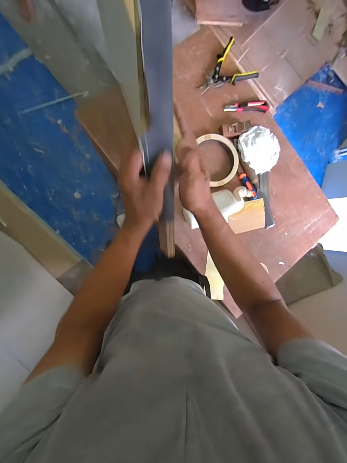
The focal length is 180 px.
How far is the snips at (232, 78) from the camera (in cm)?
63.9
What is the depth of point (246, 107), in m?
0.650
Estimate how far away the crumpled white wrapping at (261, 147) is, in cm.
65.5
